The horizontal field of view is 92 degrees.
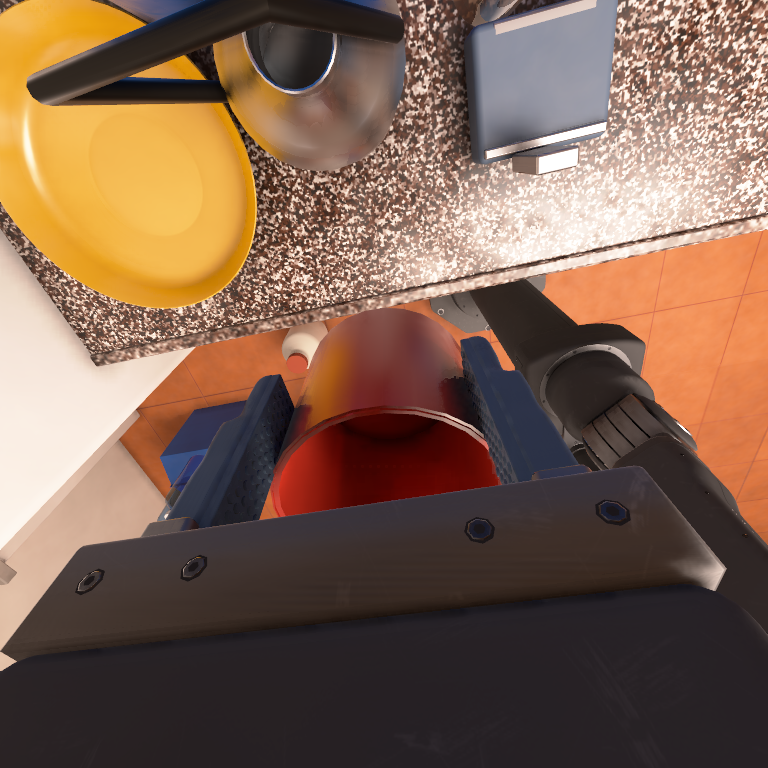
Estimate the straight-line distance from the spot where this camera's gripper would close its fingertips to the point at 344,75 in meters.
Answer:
0.25

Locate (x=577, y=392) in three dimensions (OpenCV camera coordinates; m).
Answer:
(0.337, 0.015, 0.638)

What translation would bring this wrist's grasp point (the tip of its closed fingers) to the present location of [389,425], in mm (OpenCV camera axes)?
(8, 29, 72)

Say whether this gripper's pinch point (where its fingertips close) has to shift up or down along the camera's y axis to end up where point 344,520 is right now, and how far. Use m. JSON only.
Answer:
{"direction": "down", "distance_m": 0.028}

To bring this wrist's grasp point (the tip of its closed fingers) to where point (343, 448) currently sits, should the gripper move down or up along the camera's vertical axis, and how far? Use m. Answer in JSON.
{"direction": "down", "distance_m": 0.040}

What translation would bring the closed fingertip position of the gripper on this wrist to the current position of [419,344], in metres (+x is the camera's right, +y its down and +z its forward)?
(0.020, -0.014, 0.001)

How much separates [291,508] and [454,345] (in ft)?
0.35

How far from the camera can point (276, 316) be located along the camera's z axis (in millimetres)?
563

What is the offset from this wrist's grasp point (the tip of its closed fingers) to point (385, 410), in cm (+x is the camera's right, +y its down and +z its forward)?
(0.5, 1.1, -3.9)

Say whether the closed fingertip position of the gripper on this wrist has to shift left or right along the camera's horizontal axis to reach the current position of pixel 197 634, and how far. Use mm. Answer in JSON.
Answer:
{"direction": "left", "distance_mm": 24}

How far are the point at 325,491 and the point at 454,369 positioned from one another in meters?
0.09

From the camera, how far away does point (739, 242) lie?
138.7 centimetres

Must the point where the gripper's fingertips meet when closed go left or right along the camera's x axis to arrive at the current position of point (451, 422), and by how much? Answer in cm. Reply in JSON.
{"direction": "right", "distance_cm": 2.6}

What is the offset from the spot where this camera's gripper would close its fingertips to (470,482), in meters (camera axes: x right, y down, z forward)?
(0.045, 0.049, 0.016)

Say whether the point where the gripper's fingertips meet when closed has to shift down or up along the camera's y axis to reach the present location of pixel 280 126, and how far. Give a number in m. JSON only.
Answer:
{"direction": "up", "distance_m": 0.207}

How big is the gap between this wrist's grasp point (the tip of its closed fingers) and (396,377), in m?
0.03

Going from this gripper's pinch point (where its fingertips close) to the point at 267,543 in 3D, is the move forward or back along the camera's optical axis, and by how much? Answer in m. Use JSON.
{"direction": "back", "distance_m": 0.088}

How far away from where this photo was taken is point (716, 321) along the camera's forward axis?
1558 mm

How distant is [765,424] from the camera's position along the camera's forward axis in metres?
1.86

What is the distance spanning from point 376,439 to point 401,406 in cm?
12.0
